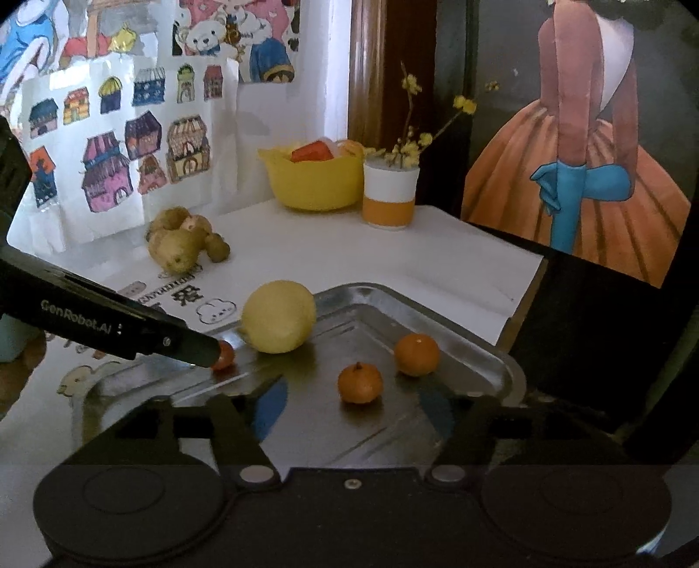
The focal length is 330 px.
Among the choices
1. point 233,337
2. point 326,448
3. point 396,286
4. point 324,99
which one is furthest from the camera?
point 324,99

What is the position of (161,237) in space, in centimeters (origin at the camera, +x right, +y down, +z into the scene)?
(-25.1, -8.4, 37.3)

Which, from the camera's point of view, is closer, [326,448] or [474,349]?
[326,448]

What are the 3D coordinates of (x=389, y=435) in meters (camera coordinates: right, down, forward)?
(0.023, 0.083, 0.190)

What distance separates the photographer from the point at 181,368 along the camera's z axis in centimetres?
23.2

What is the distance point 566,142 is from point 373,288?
23.89 inches

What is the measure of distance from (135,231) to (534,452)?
0.53 meters

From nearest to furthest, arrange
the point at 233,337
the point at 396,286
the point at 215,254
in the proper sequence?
the point at 233,337
the point at 396,286
the point at 215,254

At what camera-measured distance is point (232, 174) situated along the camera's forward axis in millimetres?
510

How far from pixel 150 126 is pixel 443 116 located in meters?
0.62

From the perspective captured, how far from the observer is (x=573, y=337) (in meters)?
0.76

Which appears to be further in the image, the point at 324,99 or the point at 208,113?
the point at 324,99

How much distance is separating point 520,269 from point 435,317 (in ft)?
0.67

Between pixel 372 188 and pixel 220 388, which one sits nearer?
pixel 220 388

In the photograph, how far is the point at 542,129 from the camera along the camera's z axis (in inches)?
22.08

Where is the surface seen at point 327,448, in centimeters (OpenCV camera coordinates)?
(-1.5, 8.8, 18.3)

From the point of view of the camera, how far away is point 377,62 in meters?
0.49

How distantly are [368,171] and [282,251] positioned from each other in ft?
0.55

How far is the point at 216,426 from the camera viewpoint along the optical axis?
73mm

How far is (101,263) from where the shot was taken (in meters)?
0.38

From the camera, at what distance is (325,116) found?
61.5cm

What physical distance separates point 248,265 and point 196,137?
25.0 cm

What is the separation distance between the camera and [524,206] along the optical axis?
0.68m
